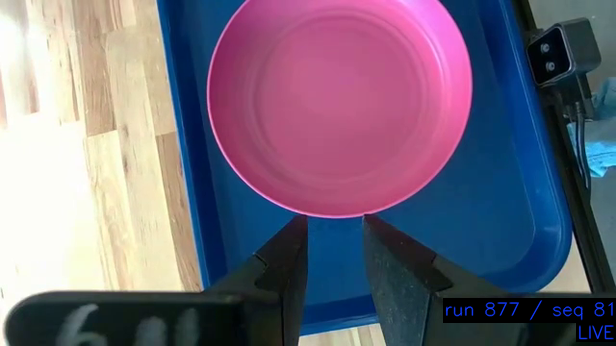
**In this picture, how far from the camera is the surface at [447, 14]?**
11.8 inches or so.

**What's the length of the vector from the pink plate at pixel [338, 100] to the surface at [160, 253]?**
I get 10.1 inches.

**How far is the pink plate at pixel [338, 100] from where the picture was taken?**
13.2 inches.

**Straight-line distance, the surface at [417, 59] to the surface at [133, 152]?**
approx 13.1 inches

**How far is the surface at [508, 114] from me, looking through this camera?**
12.7 inches.

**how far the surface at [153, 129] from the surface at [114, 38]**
Approximately 4.9 inches.

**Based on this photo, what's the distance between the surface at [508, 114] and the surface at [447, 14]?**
Around 4.7 inches.

